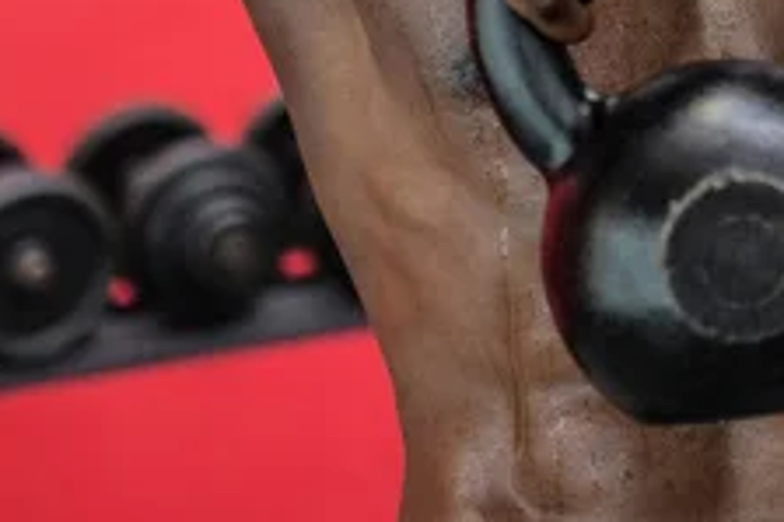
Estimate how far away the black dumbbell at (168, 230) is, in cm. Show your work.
Endpoints: (137, 108), (237, 321)
Actual size ≈ 24.1 cm
Size in the image = sqrt((237 - 137)^2 + (321 - 108)^2) = 235 px
Focal length ≈ 3030 px
Depth = focal length * actual size / size in the image = 3030 * 24.1 / 235 = 310.7 cm
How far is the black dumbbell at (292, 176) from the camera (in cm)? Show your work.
Endpoints: (278, 100), (352, 296)
Actual size ≈ 22.7 cm
Size in the image = sqrt((352 - 278)^2 + (296 - 100)^2) = 210 px
Depth = focal length * actual size / size in the image = 3030 * 22.7 / 210 = 327.5 cm
